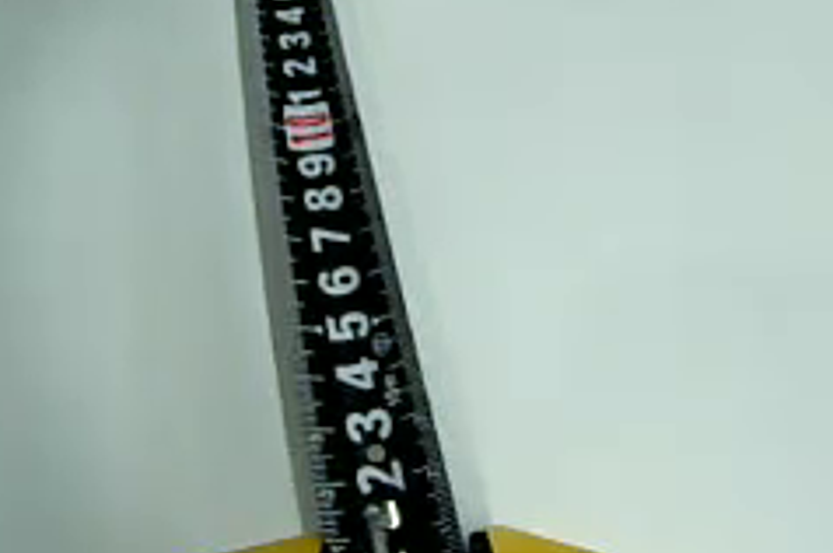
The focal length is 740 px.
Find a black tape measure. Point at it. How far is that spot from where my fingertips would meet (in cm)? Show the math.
Where the fingertips would meet: pixel (425, 514), depth ≈ 12.5 cm
Black tape measure: pixel (362, 418), depth ≈ 13.1 cm
Ahead = object depth − fingertip depth = 13.1 − 12.5 = 0.6 cm
Right of the fingertips ≈ -1.2 cm
Down from the fingertips ≈ -1.7 cm
Total distance = √(ahead² + right² + down²) = √(0.6² + (-1.2)² + (-1.7)²) = 2.2 cm
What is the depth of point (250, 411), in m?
0.141
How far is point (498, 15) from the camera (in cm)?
19.7
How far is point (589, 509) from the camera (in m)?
0.126
